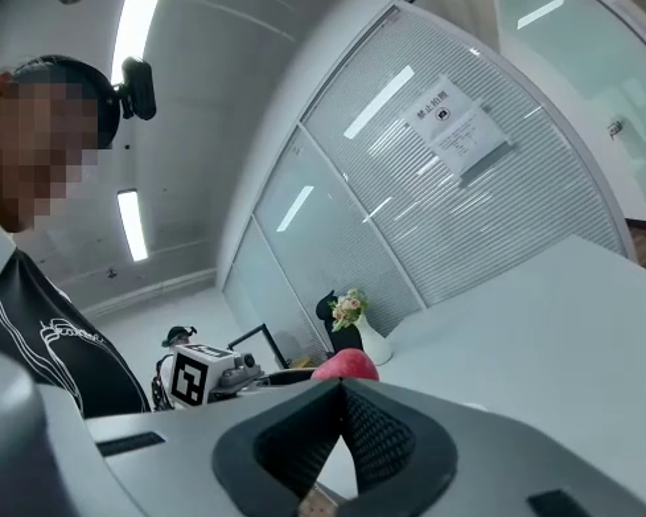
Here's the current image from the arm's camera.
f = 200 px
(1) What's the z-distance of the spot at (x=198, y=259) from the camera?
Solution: 4.02 m.
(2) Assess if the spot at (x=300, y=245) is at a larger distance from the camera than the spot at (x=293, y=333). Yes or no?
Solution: No.
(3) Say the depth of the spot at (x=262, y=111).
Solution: 1.84 m.
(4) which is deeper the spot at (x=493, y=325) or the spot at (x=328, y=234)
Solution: The spot at (x=328, y=234).
